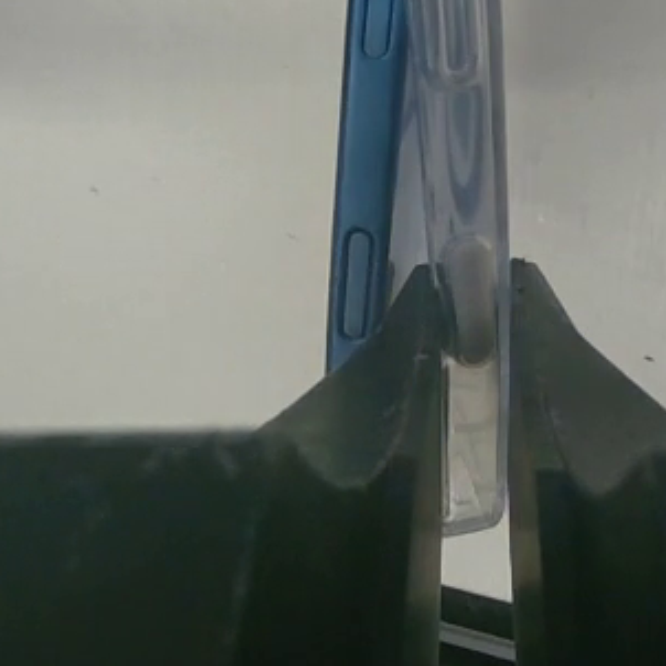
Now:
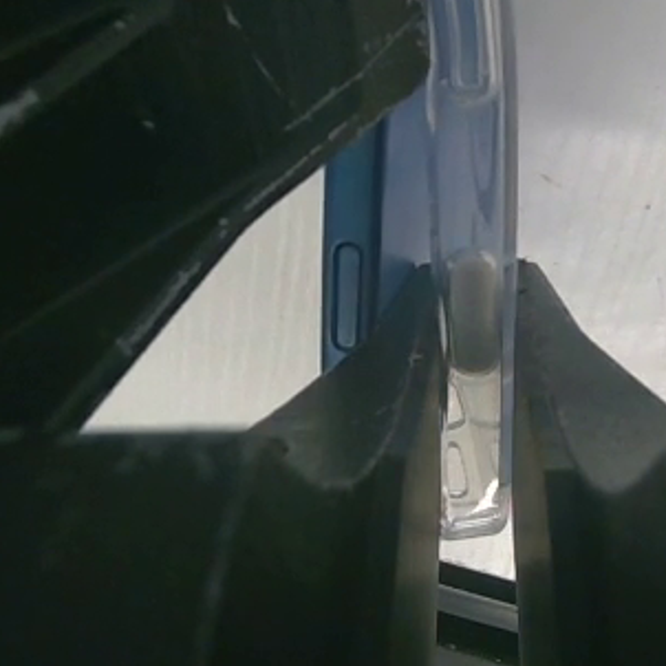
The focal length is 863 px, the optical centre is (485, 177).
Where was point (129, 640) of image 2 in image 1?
on the gripper
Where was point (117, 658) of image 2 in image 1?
on the gripper
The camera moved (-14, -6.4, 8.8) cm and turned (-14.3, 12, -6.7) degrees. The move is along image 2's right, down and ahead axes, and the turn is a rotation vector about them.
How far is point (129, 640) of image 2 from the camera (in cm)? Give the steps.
In image 1: it moves with the camera, so can't triangulate
Estimated depth: about 2.9 cm
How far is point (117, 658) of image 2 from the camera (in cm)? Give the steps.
In image 1: it moves with the camera, so can't triangulate
Estimated depth: about 2.9 cm
